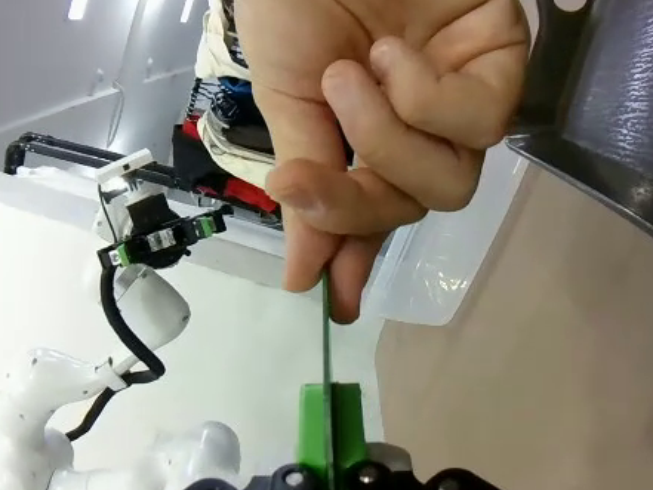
Which would the camera see as farther away: pixel column 264, row 353 or pixel column 148, row 74? Return JSON. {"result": "pixel column 148, row 74"}
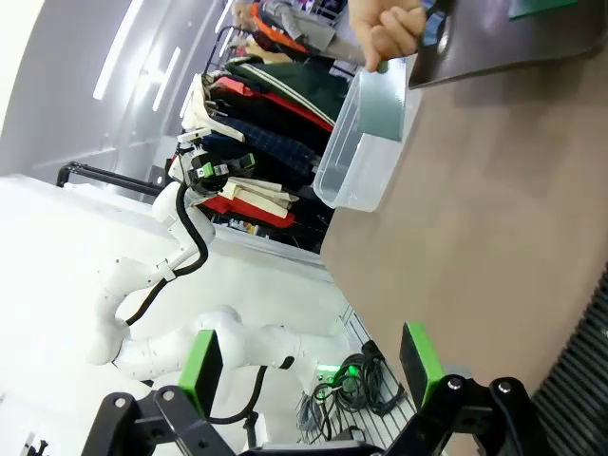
Which would the camera see as farther away: pixel column 60, row 432 or pixel column 180, row 419? Return JSON. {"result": "pixel column 60, row 432"}
